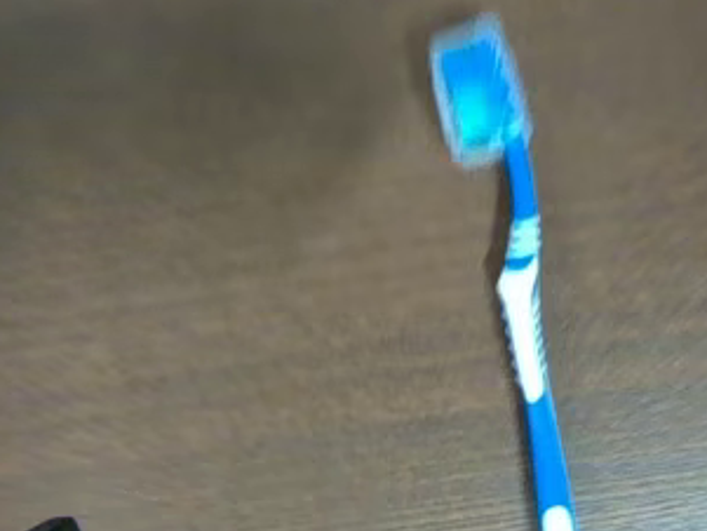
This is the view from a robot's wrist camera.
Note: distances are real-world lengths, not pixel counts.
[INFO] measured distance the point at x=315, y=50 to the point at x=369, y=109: 25 millimeters
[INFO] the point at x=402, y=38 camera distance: 235 millimeters
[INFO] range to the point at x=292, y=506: 227 millimeters
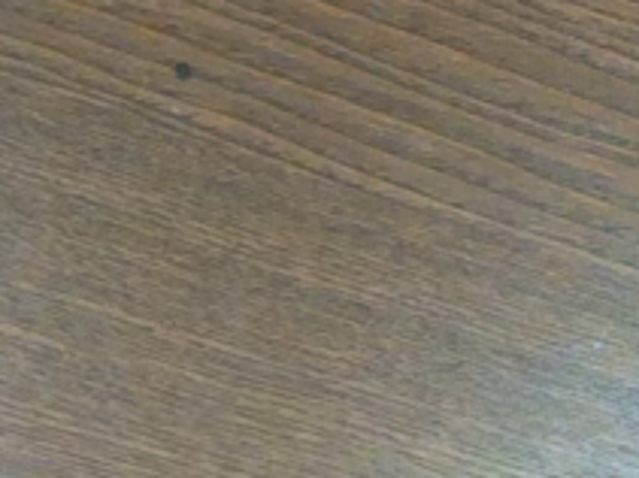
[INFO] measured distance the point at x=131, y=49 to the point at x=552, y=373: 119 millimeters
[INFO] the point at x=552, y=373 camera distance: 226 millimeters
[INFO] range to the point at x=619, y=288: 221 millimeters
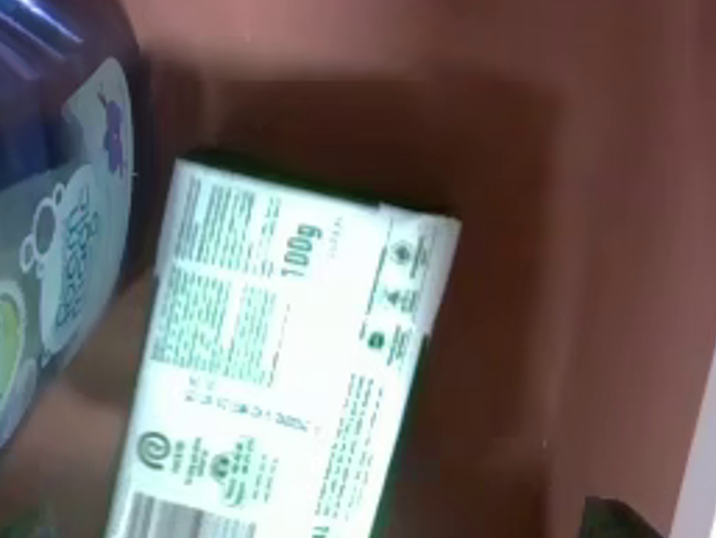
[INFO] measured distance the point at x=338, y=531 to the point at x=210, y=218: 67 millimeters
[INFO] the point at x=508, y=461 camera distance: 221 millimeters
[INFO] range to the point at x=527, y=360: 210 millimeters
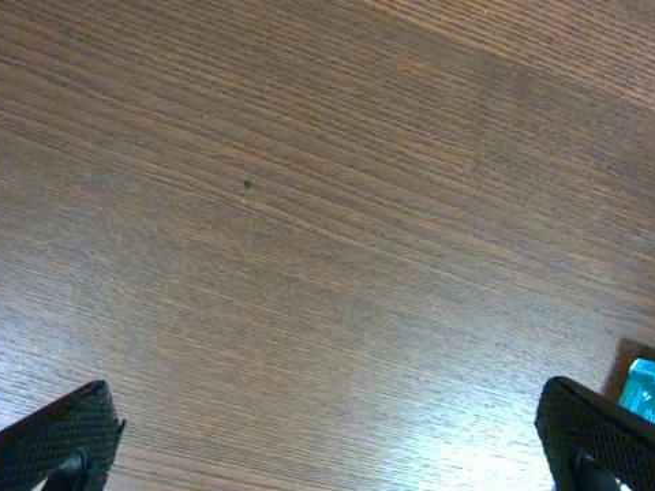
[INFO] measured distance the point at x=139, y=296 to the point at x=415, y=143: 154 millimeters
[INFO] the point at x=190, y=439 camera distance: 239 millimeters
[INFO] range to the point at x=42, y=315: 223 millimeters
